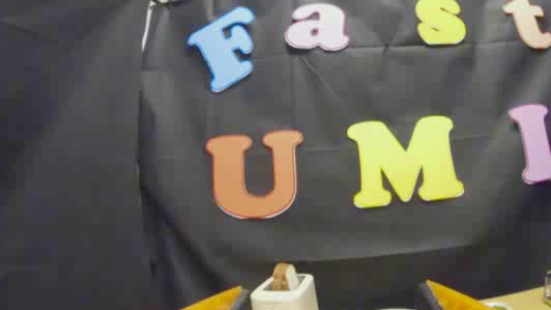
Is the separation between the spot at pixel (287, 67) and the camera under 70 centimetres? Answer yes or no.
No
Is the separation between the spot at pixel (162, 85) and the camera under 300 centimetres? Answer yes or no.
Yes
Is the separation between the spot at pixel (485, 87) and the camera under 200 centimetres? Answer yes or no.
Yes
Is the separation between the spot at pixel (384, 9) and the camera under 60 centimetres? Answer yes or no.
No
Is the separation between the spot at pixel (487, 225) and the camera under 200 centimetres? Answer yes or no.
Yes
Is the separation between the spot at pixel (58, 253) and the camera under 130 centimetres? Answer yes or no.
Yes
